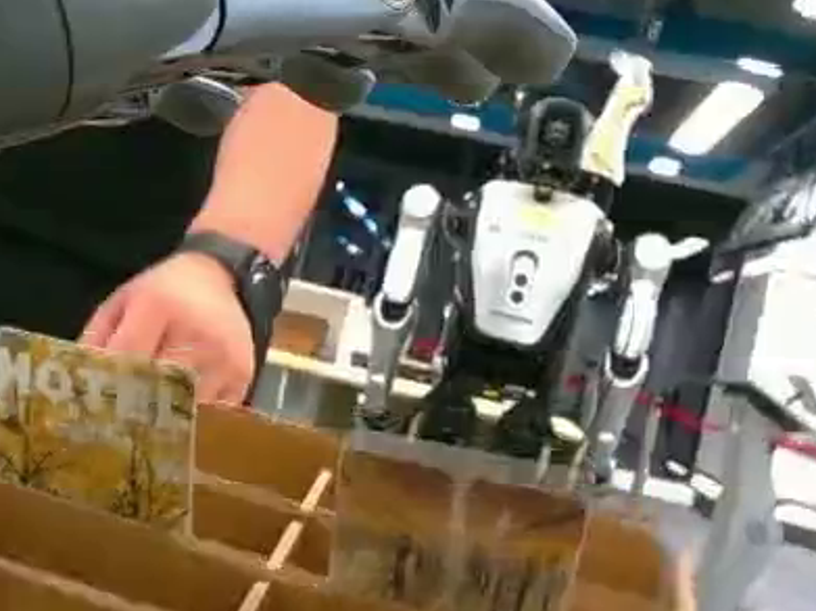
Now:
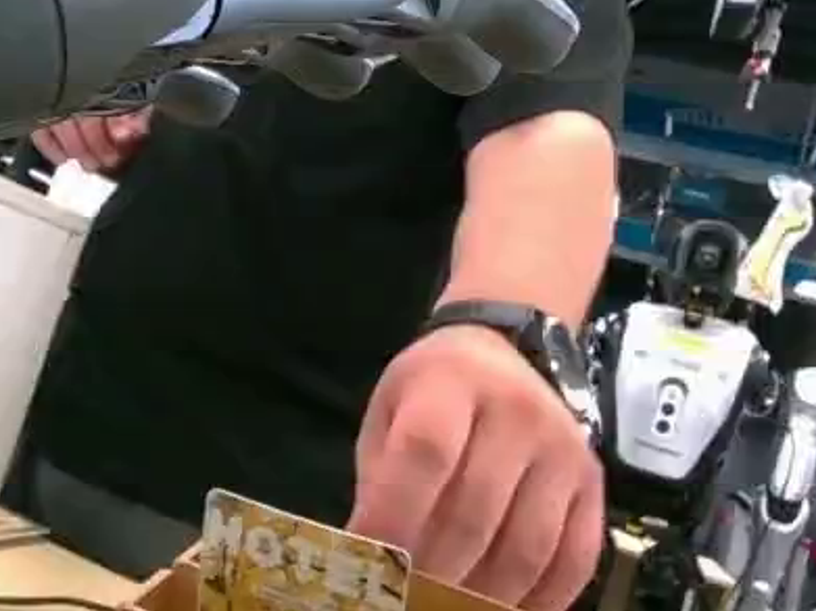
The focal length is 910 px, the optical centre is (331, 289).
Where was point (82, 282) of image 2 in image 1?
out of view
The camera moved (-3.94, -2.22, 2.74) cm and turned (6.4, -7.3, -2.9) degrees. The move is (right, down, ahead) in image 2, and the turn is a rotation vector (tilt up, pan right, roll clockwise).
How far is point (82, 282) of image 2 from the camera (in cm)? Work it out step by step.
In image 1: out of view, so can't triangulate
Estimated depth ≈ 70.1 cm
